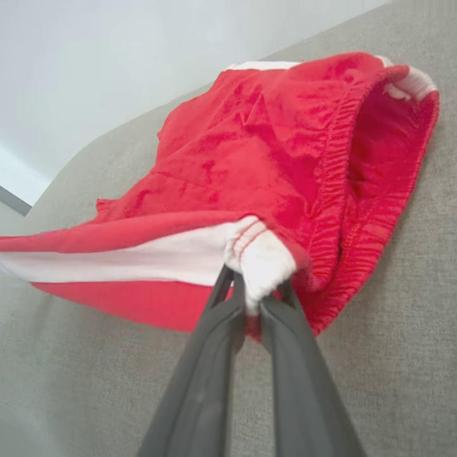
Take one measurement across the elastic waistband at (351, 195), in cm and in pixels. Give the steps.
Real size ≈ 4.4 cm
Edges: (320, 185), (400, 212)
Apparent size = √((400 - 320)² + (212 - 185)²) = 84 px
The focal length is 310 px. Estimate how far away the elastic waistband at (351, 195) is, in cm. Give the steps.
Depth = focal length × real size / apparent size = 310 × 4.4 / 84 = 16.2 cm
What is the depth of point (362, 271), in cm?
15.1
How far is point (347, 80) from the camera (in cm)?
18.7
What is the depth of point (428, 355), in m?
0.130
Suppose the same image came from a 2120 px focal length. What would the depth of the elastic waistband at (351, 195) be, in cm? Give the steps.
Depth = focal length × real size / apparent size = 2120 × 4.4 / 84 = 111.0 cm
